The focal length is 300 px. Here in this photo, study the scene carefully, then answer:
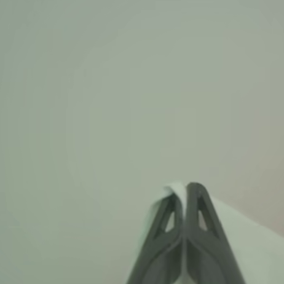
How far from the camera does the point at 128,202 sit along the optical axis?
0.829 ft

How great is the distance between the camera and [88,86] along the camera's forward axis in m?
0.324

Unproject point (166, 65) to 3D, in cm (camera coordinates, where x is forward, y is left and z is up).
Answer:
(33.2, -2.8, 8.1)

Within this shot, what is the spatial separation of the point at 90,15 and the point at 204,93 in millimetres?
141

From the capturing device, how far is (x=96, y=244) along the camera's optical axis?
0.243 meters

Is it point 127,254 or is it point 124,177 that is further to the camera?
point 124,177

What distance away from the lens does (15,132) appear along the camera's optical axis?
31.2cm

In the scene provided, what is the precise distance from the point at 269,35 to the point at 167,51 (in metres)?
0.121

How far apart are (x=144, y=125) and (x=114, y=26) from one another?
10.7cm

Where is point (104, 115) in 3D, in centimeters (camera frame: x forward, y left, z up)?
(32.0, 3.7, 2.6)

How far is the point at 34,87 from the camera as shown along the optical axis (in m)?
0.322

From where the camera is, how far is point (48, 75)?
325 millimetres

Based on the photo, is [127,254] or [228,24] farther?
[228,24]

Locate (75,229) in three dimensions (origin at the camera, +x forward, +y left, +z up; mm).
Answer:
(242, 53, -71)

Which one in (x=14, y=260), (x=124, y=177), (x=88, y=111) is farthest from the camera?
(x=88, y=111)

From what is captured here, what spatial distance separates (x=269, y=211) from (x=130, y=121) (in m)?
0.167

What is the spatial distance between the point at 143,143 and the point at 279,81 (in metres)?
0.177

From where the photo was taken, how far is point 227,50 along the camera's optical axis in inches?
13.33

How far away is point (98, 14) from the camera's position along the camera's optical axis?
1.082ft

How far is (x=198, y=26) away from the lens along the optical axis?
336mm

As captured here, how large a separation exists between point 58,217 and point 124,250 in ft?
0.197

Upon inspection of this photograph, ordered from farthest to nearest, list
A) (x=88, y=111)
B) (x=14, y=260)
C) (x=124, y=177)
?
(x=88, y=111) → (x=124, y=177) → (x=14, y=260)

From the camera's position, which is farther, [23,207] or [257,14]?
[257,14]
